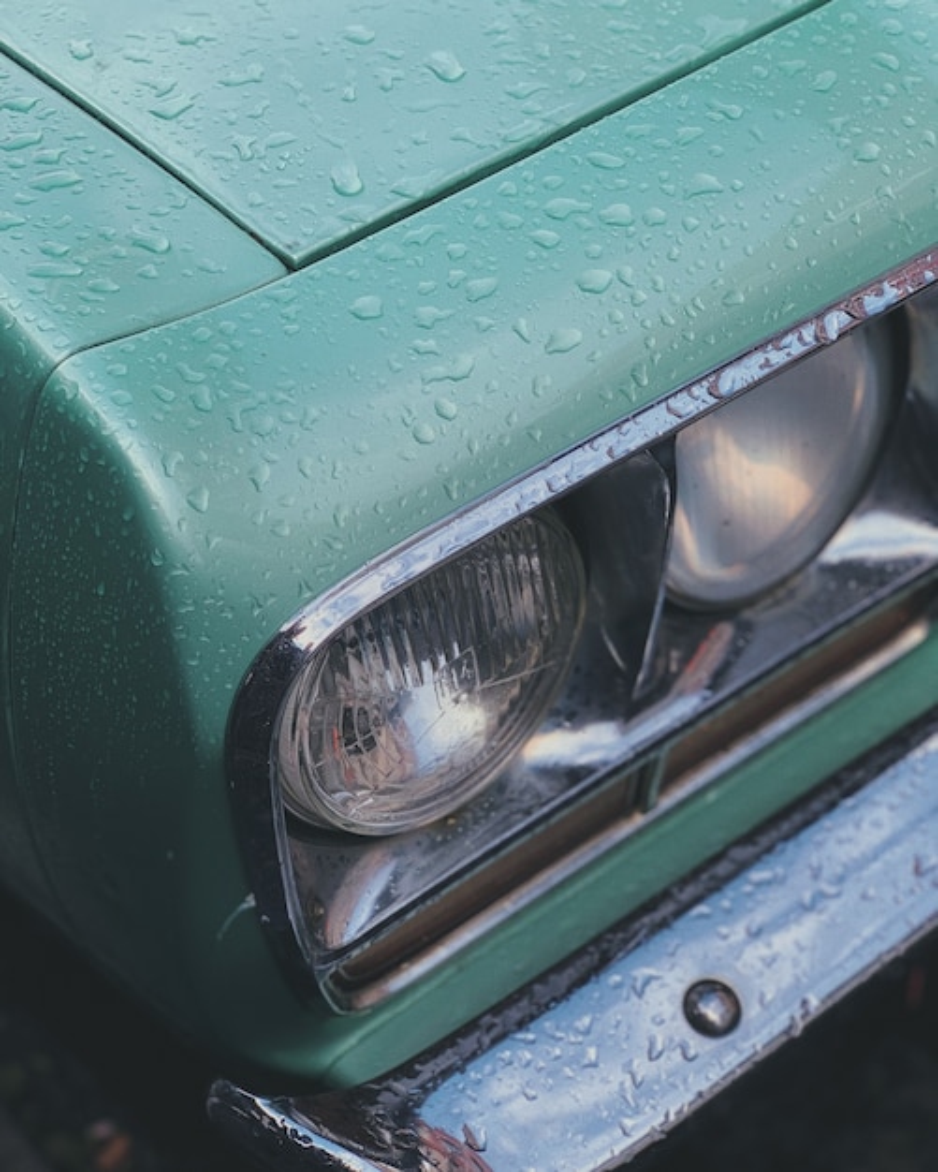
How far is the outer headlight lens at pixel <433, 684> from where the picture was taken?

About 98.2 centimetres.

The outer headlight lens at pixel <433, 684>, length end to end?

Somewhere around 14.2 centimetres.

